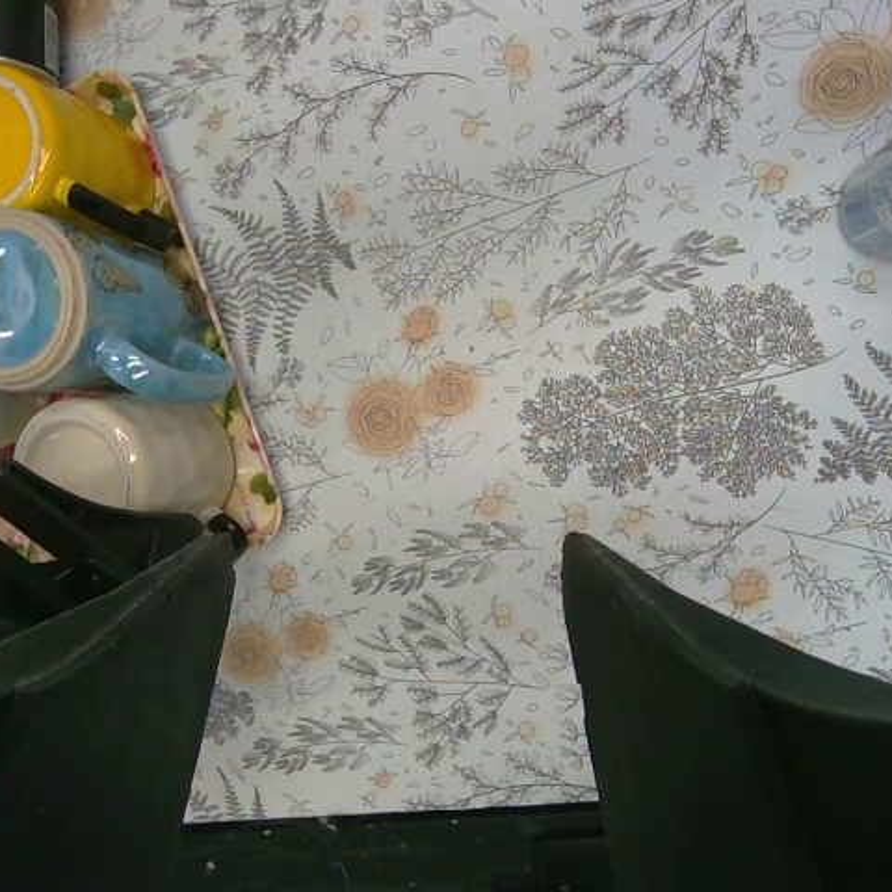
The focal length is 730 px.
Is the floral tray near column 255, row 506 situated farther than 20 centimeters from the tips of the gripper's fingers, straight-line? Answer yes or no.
Yes
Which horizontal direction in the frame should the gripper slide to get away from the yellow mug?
Right
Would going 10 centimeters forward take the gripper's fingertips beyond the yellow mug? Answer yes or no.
No
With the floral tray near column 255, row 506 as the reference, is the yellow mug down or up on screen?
Up
